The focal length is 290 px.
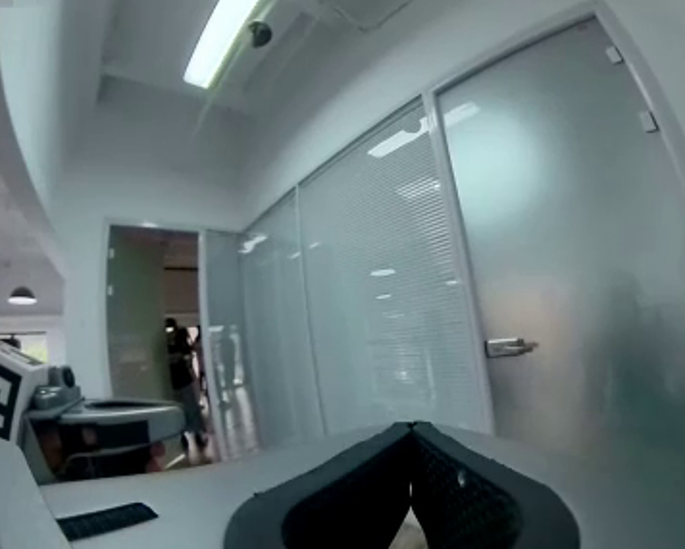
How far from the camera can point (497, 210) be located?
1.05 meters

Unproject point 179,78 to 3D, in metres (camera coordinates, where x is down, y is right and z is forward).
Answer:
(-1.874, -1.645, 2.445)

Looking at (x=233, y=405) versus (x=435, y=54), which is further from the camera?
(x=233, y=405)

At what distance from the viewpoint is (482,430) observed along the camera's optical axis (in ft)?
3.41

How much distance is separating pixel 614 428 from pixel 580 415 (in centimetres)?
13.6

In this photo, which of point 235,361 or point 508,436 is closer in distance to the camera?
point 508,436

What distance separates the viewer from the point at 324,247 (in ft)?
6.16

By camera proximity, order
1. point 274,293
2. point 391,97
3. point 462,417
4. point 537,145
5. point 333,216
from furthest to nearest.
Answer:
1. point 274,293
2. point 333,216
3. point 391,97
4. point 462,417
5. point 537,145

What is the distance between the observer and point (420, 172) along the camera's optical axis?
1320 millimetres

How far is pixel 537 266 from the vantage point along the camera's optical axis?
919 mm

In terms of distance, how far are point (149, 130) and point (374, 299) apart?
2751 mm

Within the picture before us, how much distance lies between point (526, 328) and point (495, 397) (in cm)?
32.4

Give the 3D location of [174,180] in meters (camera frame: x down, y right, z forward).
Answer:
(-0.889, -1.630, 2.636)

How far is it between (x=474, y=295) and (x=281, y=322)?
1.58 meters

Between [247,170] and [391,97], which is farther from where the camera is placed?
[247,170]

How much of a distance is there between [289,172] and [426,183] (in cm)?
130.0

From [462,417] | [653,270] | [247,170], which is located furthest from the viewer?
[247,170]

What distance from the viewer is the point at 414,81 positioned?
134.9 cm

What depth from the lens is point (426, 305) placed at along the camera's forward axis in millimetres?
1275

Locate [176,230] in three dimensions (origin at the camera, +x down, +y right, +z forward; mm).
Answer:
(-404, -1541, 2589)

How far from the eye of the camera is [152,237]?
2.61 meters

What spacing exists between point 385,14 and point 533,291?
6.295 feet

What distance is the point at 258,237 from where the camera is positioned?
2.63 meters
